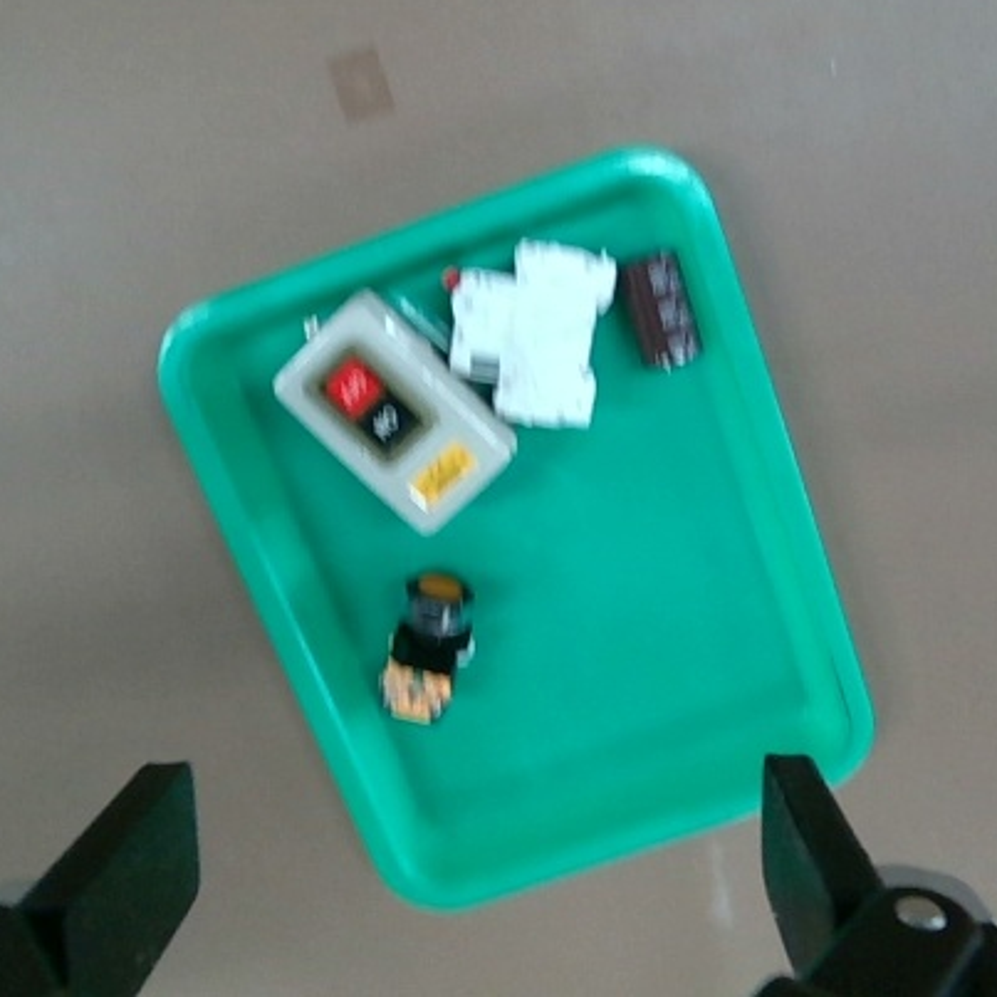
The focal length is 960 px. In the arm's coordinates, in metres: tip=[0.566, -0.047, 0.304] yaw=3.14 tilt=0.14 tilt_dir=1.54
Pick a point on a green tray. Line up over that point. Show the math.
Green tray: pixel (661, 624)
Where the gripper would land: (523, 412)
Offset right in the image ~ 0.066 m
Offset up in the image ~ -0.119 m
Image right, in the arm's axes = (cos(yaw), sin(yaw)) = (cos(3.14), sin(3.14)) = (-1.000, 0.002)
Image up, in the arm's axes = (-sin(yaw), cos(yaw)) = (-0.002, -1.000)
Move = offset right * image right + offset up * image up = 0.066 * (-1.000, 0.002) + (-0.119) * (-0.002, -1.000) = (-0.066, 0.119) m
Goal = tip + move = (0.566, -0.047) + (-0.066, 0.119) = (0.500, 0.072) m
Distance to move = sqrt((-0.066)**2 + 0.119**2) = 0.136 m
Lined up before the move (within 0.02 m)? 0.136 >= 0.02, so no
